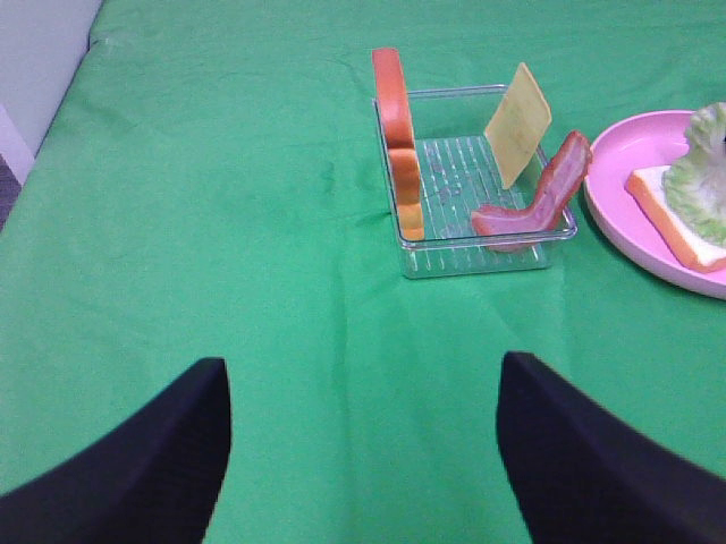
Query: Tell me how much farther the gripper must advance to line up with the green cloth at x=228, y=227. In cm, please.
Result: 35.8
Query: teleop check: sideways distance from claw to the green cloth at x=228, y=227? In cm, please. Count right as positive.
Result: -10.9
